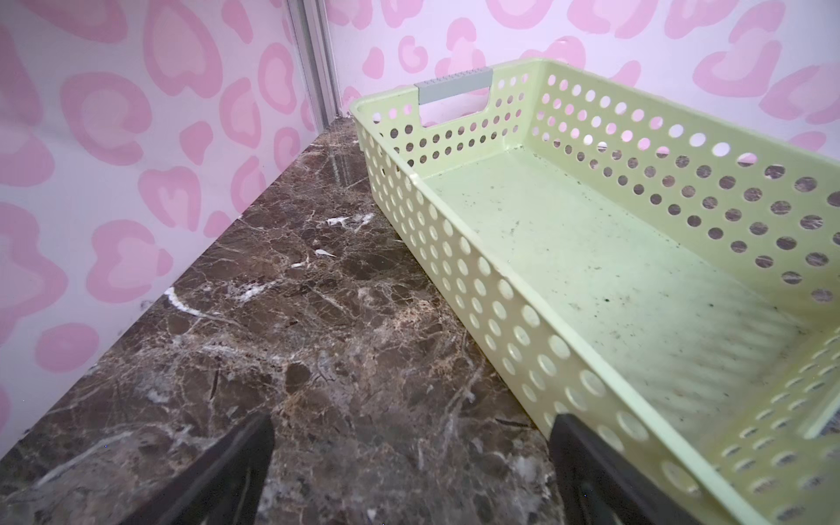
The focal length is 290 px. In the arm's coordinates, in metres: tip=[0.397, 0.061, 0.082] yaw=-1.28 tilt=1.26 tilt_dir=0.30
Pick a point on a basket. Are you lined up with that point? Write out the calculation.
Basket: at (622, 236)
Spot straight below the gripper: (415, 480)
Gap right in the image ≈ 0.178 m
Gap up in the image ≈ 0.160 m
Image right, in the arm's axes = (cos(yaw), sin(yaw)) = (cos(-1.28), sin(-1.28)) = (0.287, -0.958)
Image up, in the arm's axes = (-sin(yaw), cos(yaw)) = (0.958, 0.287)
Move = gap right × image right + gap up × image up = 0.178 × (0.287, -0.958) + 0.160 × (0.958, 0.287) = (0.204, -0.125) m
Goal = tip + move = (0.397, 0.061) + (0.204, -0.125) = (0.601, -0.064) m
Distance to move = √(0.204² + (-0.125)²) = 0.239 m
Lined up (within 0.02 m)? 0.239 ≥ 0.02, so no
